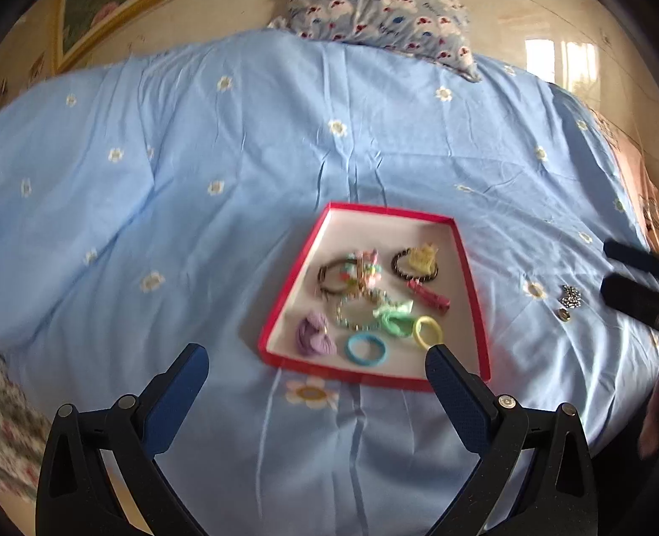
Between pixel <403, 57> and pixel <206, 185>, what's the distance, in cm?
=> Roughly 62.4 cm in a straight line.
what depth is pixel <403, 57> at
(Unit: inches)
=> Its depth is about 19.8 in.
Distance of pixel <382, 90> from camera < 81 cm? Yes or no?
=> Yes
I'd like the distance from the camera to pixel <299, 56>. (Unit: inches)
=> Estimated at 19.1 in.
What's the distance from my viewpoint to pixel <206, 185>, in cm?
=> It's 57.6 cm away.
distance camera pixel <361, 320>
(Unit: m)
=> About 0.267 m from the camera.
